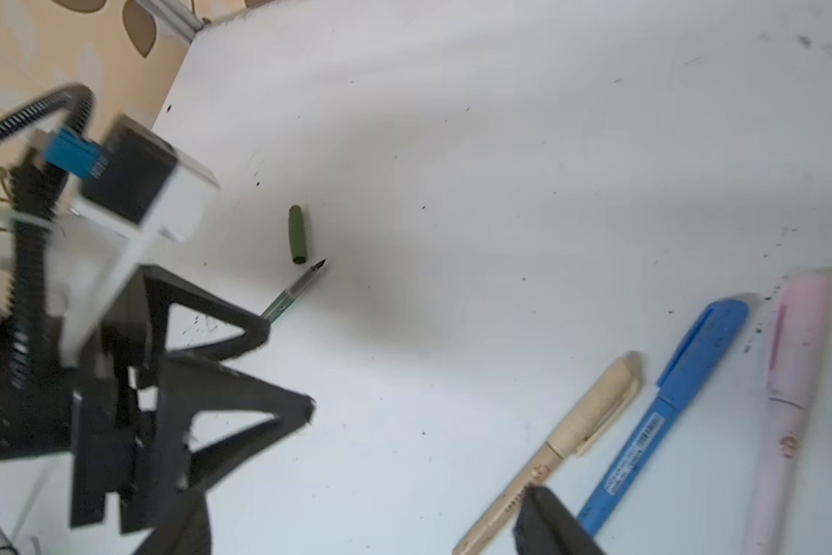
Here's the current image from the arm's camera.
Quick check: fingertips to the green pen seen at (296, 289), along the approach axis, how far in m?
About 0.304 m.
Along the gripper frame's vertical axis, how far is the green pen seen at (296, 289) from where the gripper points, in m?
Down 0.146 m.
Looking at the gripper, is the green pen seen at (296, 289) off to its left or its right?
Left.
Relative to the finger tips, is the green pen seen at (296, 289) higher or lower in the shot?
Higher.
